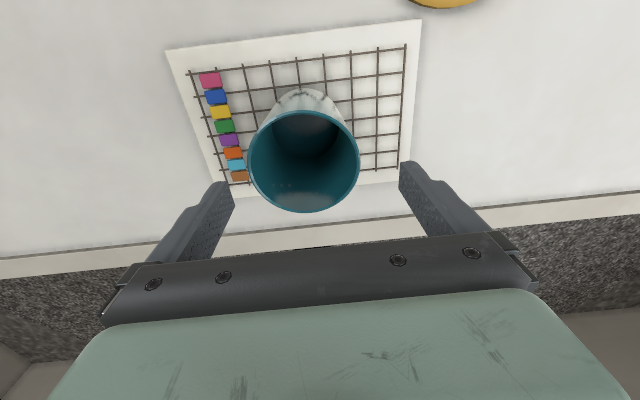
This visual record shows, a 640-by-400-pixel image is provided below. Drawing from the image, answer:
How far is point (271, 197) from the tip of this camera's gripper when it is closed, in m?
0.07

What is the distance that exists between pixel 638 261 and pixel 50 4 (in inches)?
104.17

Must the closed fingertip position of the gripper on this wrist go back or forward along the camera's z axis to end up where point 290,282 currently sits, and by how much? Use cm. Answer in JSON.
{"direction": "back", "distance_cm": 9.6}

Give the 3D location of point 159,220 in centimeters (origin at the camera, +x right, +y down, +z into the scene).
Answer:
(-23.5, 3.0, 36.2)

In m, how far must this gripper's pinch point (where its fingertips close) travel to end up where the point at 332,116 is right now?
0.05

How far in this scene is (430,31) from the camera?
252 millimetres

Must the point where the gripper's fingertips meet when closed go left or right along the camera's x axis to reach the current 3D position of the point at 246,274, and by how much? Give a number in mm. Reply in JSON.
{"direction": "left", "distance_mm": 18}

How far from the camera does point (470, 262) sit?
0.07 m

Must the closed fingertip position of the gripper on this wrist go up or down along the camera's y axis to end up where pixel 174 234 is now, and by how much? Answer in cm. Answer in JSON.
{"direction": "down", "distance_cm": 2.6}

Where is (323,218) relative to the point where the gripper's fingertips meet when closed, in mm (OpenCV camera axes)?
(9, 38, 207)

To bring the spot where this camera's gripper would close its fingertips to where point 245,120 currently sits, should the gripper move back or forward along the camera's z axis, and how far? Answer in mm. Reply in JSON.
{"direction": "forward", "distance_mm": 123}

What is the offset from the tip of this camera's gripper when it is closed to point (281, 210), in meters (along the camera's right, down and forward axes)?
(-0.053, 0.026, 0.197)

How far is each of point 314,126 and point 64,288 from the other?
2049mm

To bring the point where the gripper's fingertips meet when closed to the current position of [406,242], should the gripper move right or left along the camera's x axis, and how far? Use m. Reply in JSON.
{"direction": "right", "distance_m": 0.030}

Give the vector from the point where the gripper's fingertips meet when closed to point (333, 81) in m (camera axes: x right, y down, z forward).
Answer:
(0.018, -0.117, 0.102)

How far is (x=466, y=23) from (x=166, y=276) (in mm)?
330

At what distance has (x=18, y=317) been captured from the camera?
1.62 meters

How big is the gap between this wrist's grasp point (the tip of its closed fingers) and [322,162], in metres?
0.13

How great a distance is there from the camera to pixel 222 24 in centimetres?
24.3

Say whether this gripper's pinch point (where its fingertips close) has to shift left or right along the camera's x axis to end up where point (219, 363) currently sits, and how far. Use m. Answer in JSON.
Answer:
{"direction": "left", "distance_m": 0.017}
